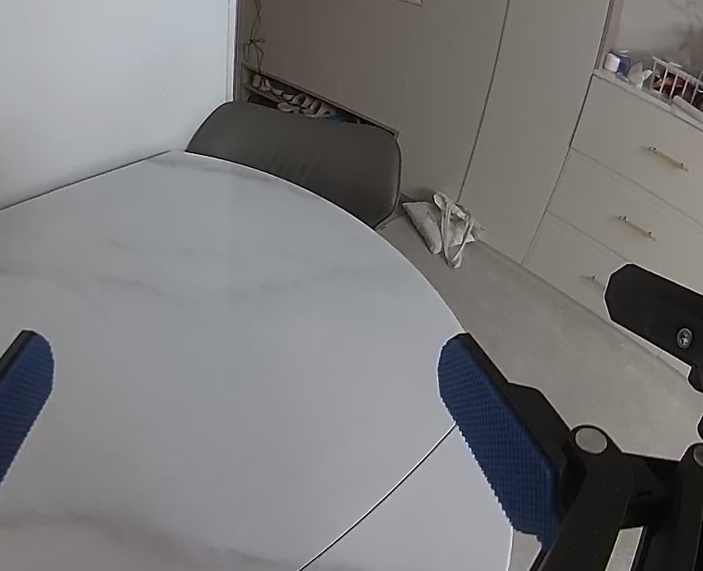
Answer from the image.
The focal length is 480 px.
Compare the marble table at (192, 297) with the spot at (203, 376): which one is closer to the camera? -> the spot at (203, 376)
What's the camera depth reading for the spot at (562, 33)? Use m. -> roughly 1.474 m
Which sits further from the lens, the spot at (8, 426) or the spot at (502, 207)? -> the spot at (502, 207)
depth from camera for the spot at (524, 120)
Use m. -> roughly 1.748 m
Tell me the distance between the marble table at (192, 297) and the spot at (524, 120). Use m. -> roughly 1.576 m
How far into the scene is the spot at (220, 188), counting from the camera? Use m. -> roughly 0.875 m
